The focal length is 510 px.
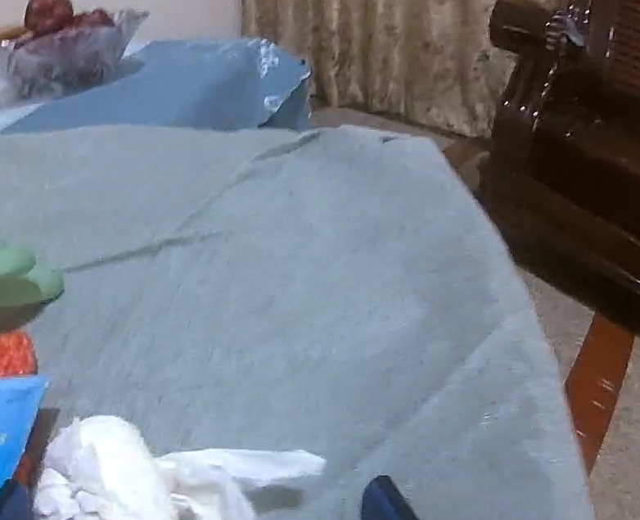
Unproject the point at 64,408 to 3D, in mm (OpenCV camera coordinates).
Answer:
(-93, 53, 161)

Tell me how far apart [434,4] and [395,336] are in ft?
6.542

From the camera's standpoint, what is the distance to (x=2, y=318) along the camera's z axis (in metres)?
0.189

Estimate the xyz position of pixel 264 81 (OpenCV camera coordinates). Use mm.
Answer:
(-82, -314, 842)

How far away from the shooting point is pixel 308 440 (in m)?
0.158

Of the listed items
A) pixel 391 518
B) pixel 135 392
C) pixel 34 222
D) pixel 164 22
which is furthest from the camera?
pixel 164 22

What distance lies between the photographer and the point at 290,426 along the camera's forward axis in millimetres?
162

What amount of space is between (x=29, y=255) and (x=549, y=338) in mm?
1015

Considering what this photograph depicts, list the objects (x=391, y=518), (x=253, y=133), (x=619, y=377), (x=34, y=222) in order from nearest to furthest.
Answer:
(x=391, y=518) < (x=34, y=222) < (x=253, y=133) < (x=619, y=377)

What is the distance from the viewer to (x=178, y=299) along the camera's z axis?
217 millimetres

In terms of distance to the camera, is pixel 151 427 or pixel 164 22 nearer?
pixel 151 427

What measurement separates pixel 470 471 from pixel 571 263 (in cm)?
127.6

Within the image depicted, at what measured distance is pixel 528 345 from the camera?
0.172 m

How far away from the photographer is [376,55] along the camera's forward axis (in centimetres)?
206.3

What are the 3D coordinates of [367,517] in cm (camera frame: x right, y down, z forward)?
(1.4, 5.9, 10.6)

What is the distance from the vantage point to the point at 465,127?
2008 millimetres

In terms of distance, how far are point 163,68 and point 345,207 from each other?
52.3 centimetres

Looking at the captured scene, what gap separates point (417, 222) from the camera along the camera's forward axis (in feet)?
0.881

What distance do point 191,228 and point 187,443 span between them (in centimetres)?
13.9

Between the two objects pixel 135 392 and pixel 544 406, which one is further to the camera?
pixel 135 392

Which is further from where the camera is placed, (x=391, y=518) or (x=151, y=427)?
(x=151, y=427)

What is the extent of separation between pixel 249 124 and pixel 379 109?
5.073 ft

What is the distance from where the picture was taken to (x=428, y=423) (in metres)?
0.154
